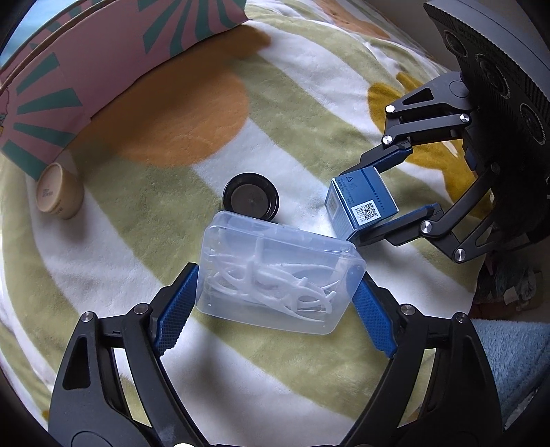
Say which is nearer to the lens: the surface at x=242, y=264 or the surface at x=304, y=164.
Should be the surface at x=242, y=264.

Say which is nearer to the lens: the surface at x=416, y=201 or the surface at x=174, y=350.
Should be the surface at x=174, y=350.

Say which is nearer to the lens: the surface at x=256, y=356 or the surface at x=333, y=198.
Should be the surface at x=256, y=356.

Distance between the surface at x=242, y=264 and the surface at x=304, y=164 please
It's about 0.104 m.

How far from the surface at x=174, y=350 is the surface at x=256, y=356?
Roughly 0.052 m in a straight line.

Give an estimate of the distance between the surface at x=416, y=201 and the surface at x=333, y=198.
Straight line: 0.100 m.

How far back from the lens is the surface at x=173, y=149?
I'd estimate 0.144 m.

